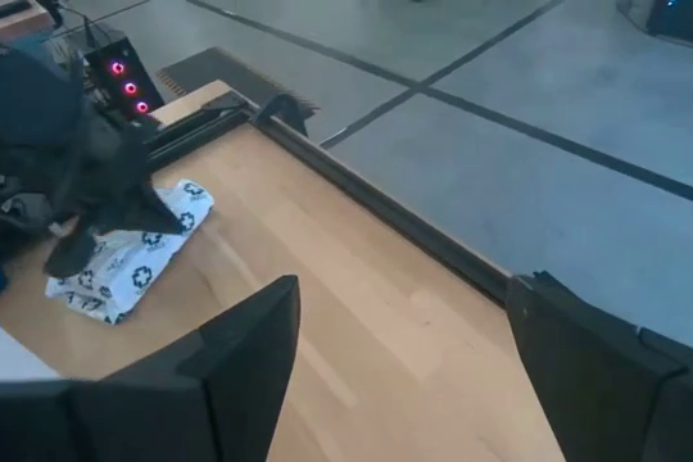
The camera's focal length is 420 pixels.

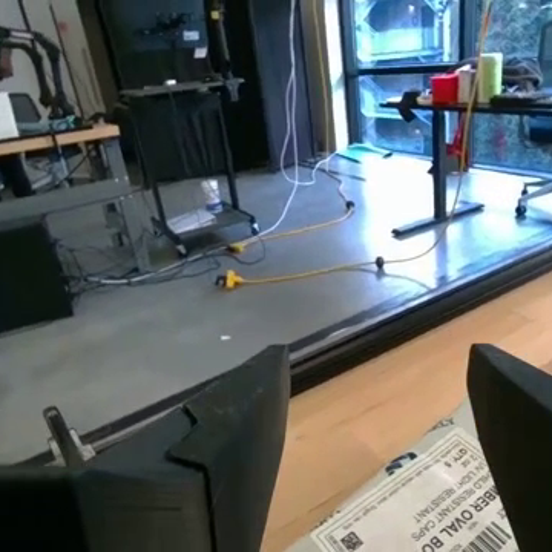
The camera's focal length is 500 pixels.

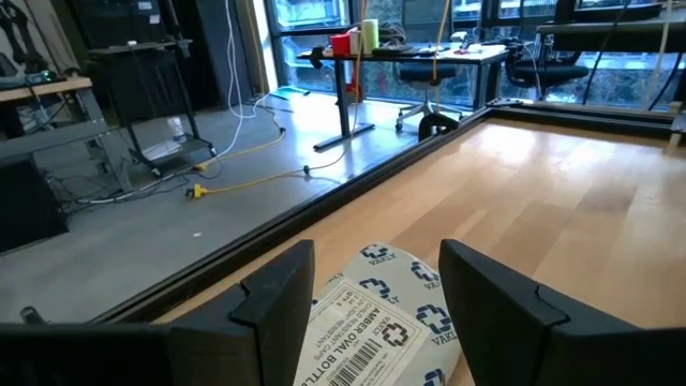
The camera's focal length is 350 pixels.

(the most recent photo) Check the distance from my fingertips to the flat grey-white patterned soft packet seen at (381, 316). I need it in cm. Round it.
Approximately 16 cm

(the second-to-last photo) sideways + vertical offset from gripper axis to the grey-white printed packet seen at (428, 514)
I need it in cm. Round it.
Right 3 cm, down 13 cm

